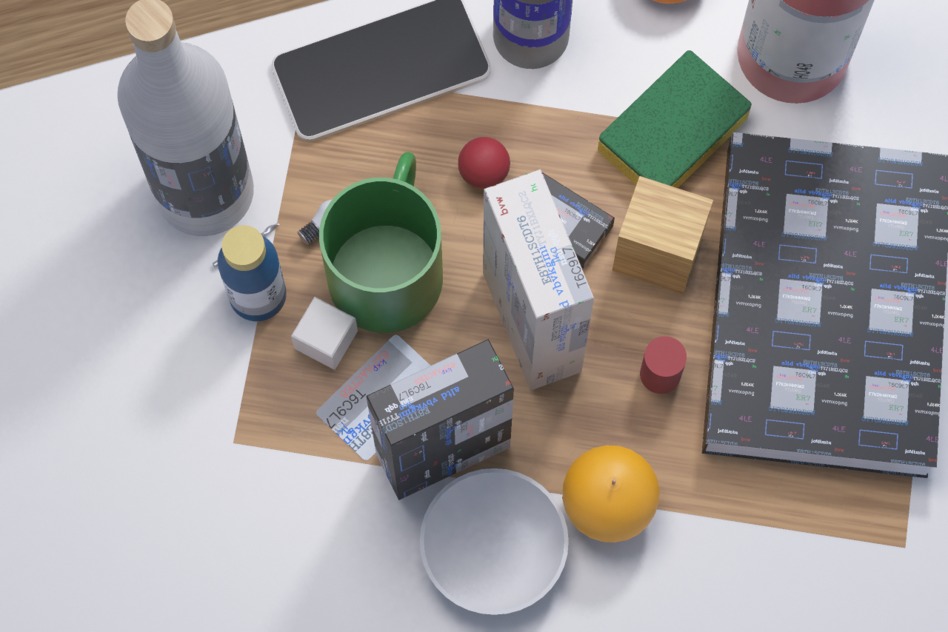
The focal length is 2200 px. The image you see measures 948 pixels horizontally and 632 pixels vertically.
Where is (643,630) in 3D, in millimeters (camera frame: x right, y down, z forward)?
(122, 226, 1581)

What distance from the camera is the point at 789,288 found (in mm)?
1624

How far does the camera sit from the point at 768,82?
1.686 metres

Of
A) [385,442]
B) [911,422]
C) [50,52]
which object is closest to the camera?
[385,442]

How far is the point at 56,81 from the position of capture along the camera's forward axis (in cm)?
171.2

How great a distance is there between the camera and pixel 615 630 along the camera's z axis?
62.25 inches

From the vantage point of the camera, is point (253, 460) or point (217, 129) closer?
point (217, 129)

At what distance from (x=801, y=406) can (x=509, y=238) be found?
269mm

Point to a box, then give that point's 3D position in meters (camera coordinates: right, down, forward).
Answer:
[442,419], at (-0.021, 0.069, 1.462)

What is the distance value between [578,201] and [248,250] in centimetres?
26.4

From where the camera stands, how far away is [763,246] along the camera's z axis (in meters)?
1.634

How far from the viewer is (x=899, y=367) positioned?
1.605 m

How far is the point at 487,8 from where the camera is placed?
5.680 feet

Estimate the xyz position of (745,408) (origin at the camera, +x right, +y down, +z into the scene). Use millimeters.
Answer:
(197, 68, 1596)

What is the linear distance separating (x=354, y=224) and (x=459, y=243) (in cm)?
8.3

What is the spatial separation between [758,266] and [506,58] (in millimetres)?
262

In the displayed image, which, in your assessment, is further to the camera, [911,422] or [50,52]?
[50,52]

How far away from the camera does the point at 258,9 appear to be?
273.4 centimetres

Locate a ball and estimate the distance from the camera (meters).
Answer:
(483, 163), 1.650 meters
